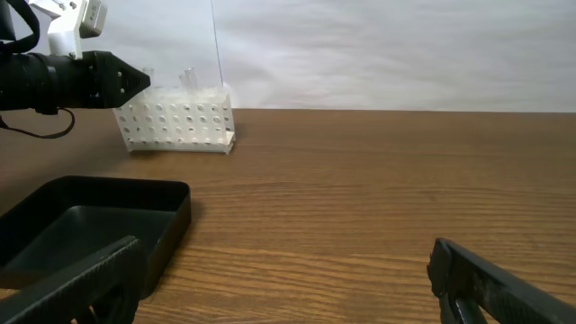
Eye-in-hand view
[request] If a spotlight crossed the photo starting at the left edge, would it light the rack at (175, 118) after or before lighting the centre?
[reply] before
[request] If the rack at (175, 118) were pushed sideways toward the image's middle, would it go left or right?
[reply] right
